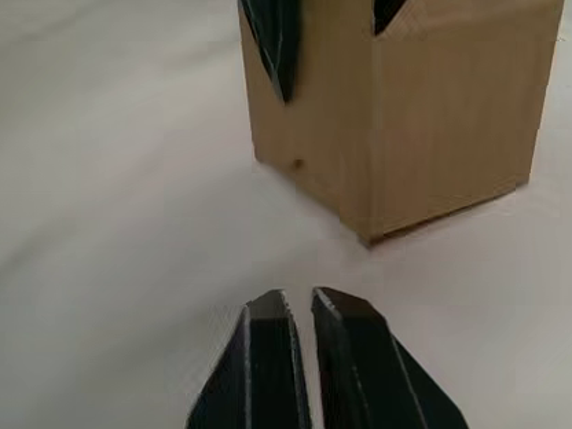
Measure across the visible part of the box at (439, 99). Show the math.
Actual size ≈ 11.2 cm
Opposite edges: (248, 99), (543, 99)
Apparent size = 543 - 248 = 295 px
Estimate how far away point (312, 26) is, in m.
0.172
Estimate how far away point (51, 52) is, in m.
0.287
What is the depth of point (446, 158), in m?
0.192
